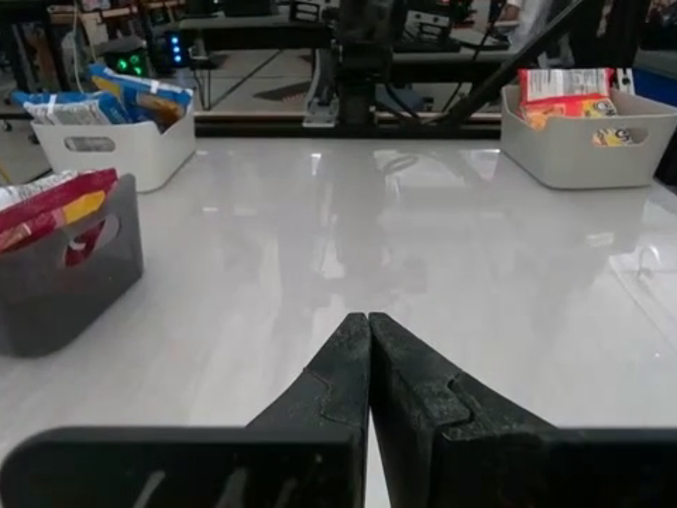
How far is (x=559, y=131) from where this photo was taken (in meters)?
0.493

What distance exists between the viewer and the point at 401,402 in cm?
7.5

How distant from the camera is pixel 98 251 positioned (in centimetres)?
31.5

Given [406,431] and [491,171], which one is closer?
[406,431]

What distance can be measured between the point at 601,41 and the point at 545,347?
0.534m

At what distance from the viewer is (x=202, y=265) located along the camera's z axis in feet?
1.304

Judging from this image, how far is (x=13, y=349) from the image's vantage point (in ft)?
0.959

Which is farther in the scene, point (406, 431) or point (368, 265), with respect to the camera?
point (368, 265)

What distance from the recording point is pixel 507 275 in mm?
375

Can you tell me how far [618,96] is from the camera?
59.0 centimetres

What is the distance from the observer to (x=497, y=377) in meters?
0.277

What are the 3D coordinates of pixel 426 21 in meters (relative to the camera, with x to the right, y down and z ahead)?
(0.101, -0.267, 0.529)

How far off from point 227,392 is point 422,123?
55.3cm

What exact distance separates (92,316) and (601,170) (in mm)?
526

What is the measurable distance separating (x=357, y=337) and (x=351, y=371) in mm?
16

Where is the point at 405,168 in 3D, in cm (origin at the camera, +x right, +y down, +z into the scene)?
(8.7, -11.1, 59.8)

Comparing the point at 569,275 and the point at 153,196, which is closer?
the point at 569,275

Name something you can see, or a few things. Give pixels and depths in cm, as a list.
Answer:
- pale grey tray (584,158): 50.7 cm
- white tray (127,157): 50.5 cm
- dark grey bin (28,298): 27.4 cm
